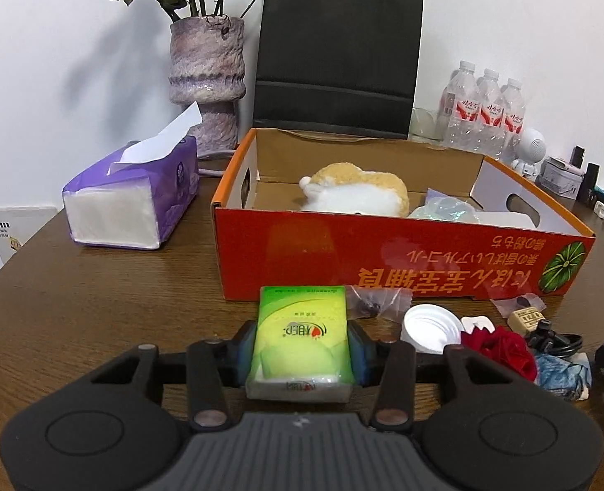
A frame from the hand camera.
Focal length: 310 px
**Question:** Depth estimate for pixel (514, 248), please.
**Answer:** 18.9cm

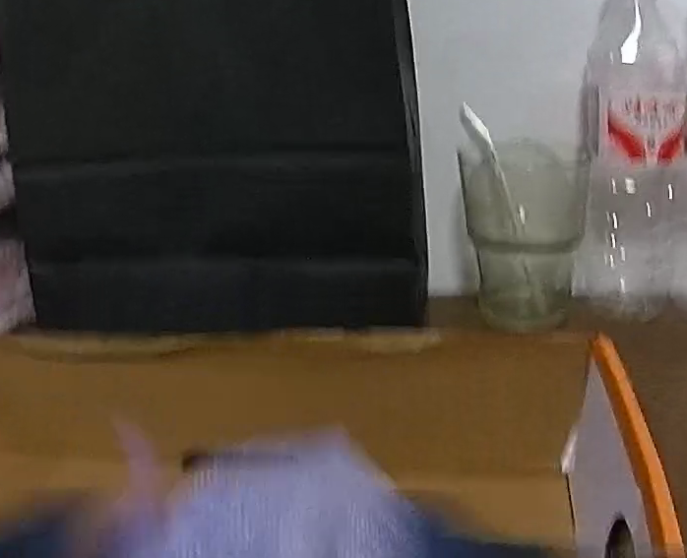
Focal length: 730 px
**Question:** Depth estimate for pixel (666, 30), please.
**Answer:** 41.7cm

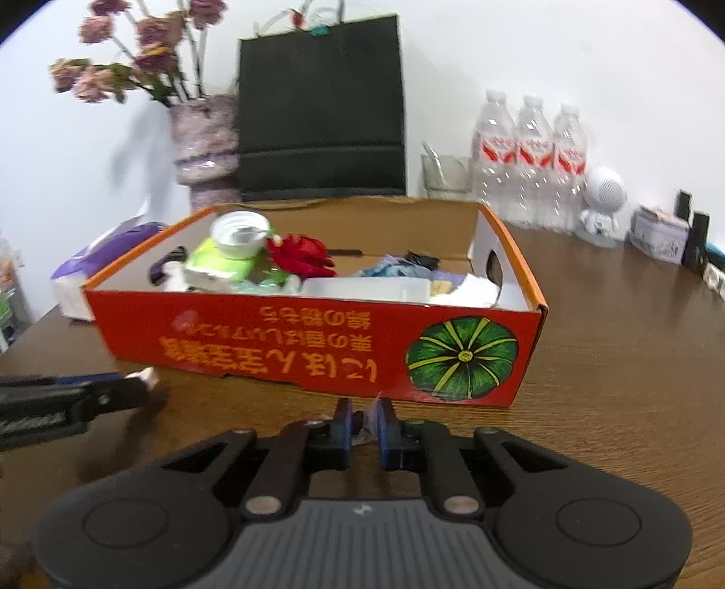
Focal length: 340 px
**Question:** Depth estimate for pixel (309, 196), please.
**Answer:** 47.5cm

